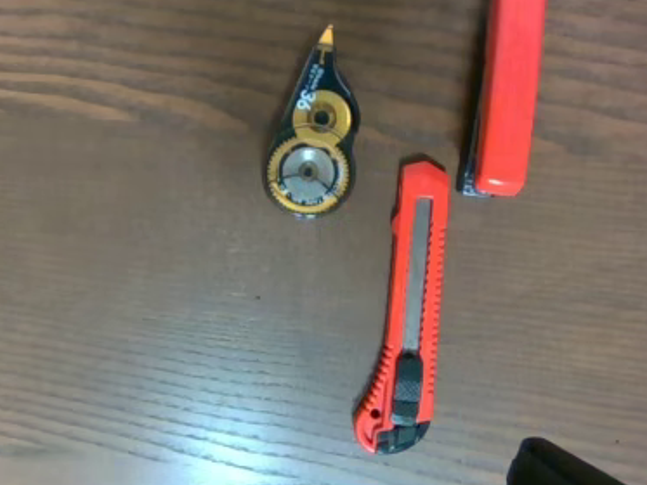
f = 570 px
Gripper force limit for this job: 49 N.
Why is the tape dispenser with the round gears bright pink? It isn't pink; it's black and gold.
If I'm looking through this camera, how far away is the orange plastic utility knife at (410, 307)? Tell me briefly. About 29 cm.
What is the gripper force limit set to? The gripper force limit is set to 49 N.
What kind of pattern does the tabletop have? Brown wood grain
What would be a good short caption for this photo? Stationery items on a wooden table
